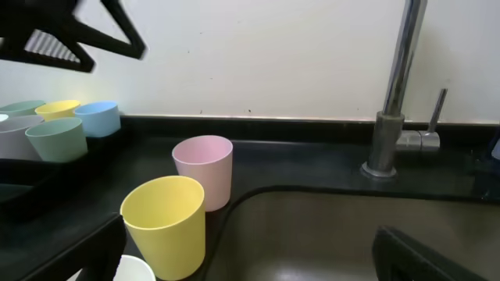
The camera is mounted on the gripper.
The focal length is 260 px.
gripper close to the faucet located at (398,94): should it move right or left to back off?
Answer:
left
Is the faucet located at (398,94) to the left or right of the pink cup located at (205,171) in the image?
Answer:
right
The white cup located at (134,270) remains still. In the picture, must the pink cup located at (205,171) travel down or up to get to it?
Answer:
down
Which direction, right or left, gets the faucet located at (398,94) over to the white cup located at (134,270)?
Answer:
left
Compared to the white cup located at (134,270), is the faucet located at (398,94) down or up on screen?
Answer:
up
